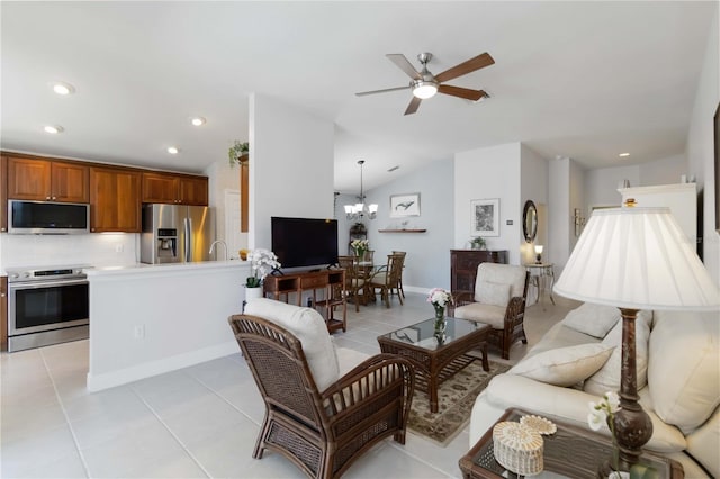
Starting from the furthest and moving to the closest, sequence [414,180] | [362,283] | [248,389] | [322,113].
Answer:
[414,180]
[362,283]
[322,113]
[248,389]

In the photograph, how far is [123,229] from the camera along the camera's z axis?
4887 millimetres

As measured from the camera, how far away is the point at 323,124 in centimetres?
468

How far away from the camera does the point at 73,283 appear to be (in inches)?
165

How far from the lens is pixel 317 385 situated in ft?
5.43

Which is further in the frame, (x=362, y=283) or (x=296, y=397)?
(x=362, y=283)

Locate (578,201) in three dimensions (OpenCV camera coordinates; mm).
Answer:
(5044, -869, 7707)

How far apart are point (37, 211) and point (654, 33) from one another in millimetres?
6798

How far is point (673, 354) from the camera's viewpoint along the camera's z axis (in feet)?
4.15

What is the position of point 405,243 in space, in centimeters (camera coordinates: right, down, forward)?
(114, 10, 839)

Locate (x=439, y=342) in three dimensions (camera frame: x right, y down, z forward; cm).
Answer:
(66, 86, 279)

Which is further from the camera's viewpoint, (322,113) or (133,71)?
(322,113)

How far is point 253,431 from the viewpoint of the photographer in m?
2.29

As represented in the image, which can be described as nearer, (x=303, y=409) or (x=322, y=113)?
(x=303, y=409)

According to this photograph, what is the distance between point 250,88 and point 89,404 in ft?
10.8

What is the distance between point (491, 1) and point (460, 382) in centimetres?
309

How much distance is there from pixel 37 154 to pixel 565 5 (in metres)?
6.03

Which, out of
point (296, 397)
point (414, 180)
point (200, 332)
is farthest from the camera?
point (414, 180)

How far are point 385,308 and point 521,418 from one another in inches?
190

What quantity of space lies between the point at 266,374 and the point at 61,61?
3.36 m

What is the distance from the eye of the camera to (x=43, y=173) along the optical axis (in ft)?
14.0

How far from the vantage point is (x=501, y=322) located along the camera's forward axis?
11.6 feet

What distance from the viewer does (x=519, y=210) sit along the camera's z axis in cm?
587
